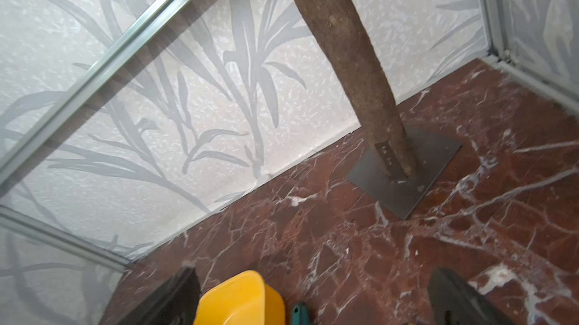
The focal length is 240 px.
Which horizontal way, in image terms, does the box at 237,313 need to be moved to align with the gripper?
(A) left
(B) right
(B) right

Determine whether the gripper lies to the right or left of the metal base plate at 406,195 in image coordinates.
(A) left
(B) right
(A) left

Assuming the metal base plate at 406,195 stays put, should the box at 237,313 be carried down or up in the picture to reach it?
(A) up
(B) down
(A) up

